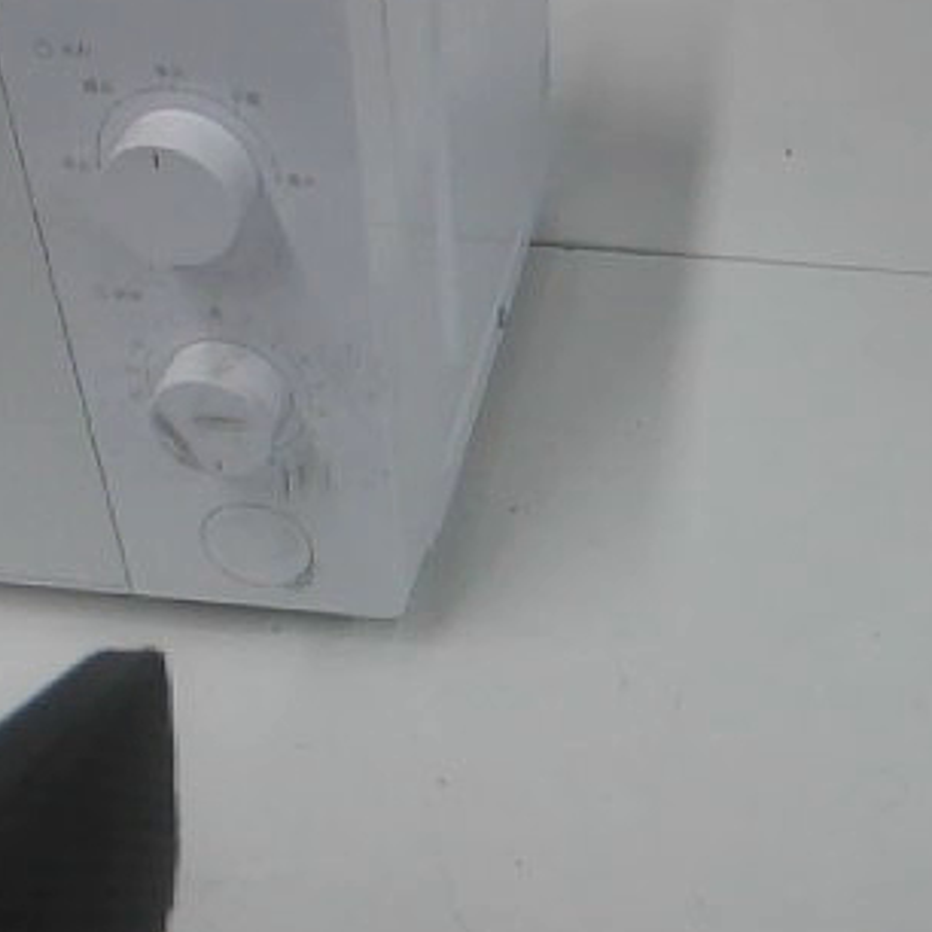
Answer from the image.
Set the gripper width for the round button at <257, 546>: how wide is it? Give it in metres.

Somewhere near 0.04 metres.

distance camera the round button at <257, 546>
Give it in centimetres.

Around 48 centimetres.

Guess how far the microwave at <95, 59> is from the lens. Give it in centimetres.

It's 38 centimetres away.

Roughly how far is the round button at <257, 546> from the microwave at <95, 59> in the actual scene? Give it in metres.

About 0.17 metres.

